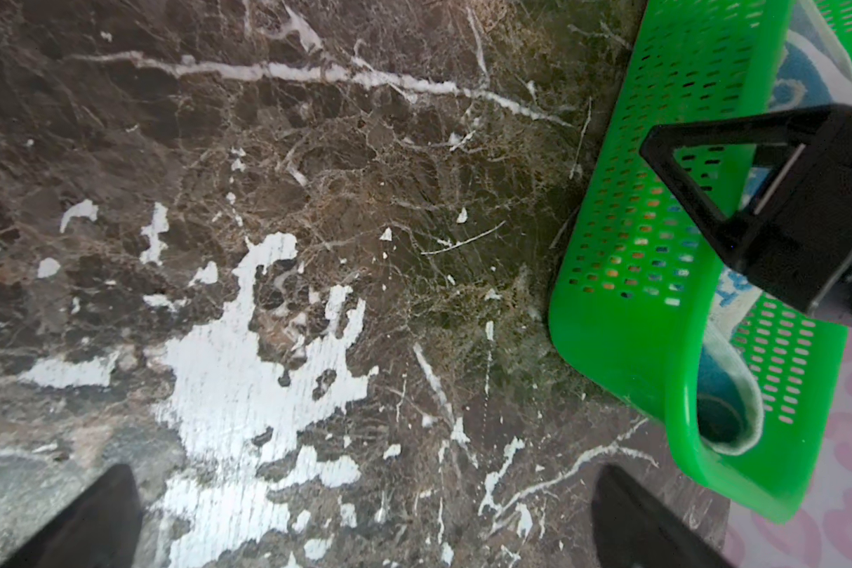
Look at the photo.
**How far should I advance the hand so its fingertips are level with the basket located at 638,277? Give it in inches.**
6.0

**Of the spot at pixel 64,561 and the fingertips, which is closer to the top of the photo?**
the fingertips

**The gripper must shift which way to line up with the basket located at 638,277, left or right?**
right

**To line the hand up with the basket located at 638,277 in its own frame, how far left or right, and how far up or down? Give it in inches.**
right 6.0, down 2.0

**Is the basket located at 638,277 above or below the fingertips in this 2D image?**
above

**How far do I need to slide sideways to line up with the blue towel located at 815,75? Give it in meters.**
right 0.264

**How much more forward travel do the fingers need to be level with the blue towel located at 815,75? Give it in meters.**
0.212

